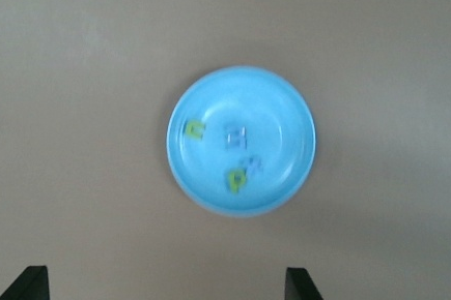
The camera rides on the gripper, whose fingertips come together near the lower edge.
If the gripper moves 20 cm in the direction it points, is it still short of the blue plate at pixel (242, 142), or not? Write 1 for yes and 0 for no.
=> 1
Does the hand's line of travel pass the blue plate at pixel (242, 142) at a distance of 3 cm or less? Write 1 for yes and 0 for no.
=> 0
